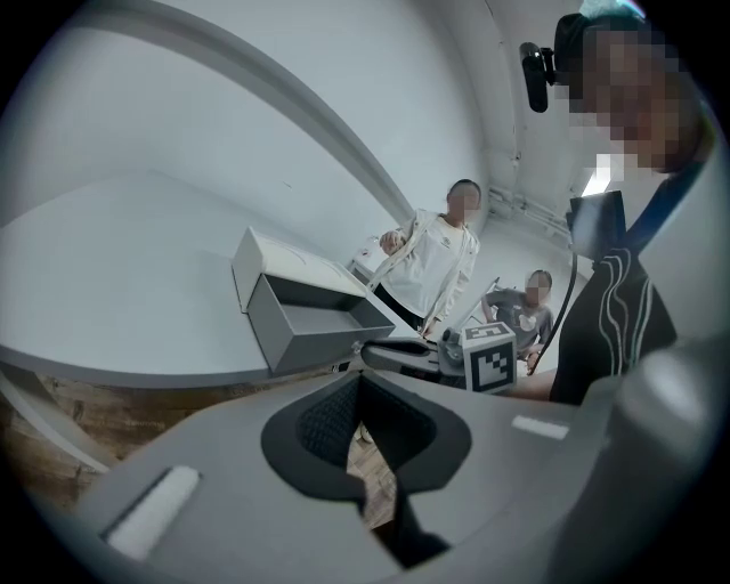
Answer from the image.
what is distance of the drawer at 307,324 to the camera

I'd estimate 27.3 centimetres.

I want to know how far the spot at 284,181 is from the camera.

87.2 centimetres from the camera.

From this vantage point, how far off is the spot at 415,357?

It's 20.5 centimetres away.

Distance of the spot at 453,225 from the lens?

The depth is 84.2 centimetres.

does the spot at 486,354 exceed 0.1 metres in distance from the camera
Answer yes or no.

yes

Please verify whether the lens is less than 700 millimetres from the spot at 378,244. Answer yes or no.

no

